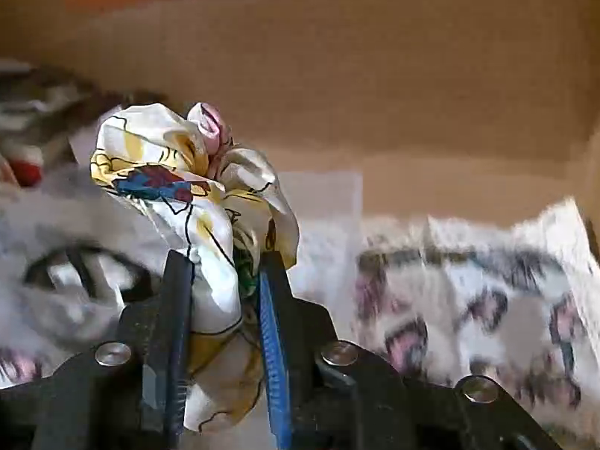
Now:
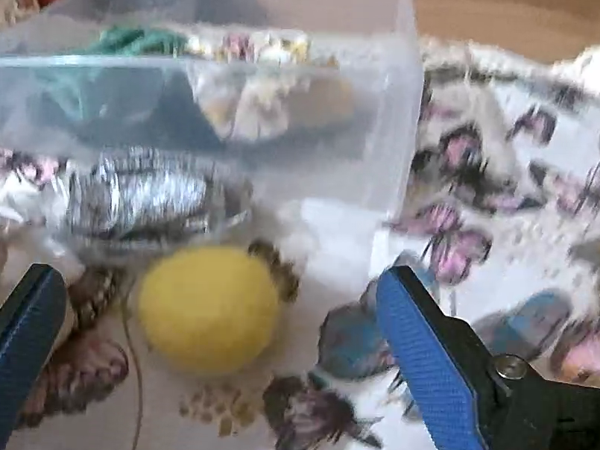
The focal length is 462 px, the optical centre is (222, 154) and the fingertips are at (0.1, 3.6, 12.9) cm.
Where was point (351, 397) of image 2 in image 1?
out of view
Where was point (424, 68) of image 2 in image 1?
[381, 252]
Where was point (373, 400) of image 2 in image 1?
out of view
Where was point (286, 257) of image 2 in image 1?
out of view
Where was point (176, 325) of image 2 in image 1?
out of view
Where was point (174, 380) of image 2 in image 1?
out of view
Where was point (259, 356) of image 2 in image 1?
out of view
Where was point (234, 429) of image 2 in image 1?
out of view
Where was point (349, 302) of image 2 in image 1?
out of view
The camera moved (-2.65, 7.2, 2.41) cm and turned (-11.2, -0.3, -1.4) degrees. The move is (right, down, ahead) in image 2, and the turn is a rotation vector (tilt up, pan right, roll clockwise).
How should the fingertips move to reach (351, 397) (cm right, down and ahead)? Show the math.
In image 1: out of view, so can't triangulate
Estimated depth ≈ 12.8 cm
Right of the camera ≈ 4.1 cm
Down from the camera ≈ 7.7 cm
Offset = (right, down, depth) - fingertips = (4.1, 7.7, 12.8) - (0.1, 3.6, 12.9) = (4.0, 4.1, -0.1) cm
Between the fingers? no
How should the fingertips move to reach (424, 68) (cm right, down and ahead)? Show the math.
In image 1: (381, 252)
Lens distortion: too large to triangulate
Estimated depth ≈ 30.3 cm
Right of the camera ≈ 14.4 cm
Down from the camera ≈ -6.2 cm
Offset = (right, down, depth) - fingertips = (14.4, -6.2, 30.3) - (0.1, 3.6, 12.9) = (14.3, -9.8, 17.4) cm
Between the fingers? no
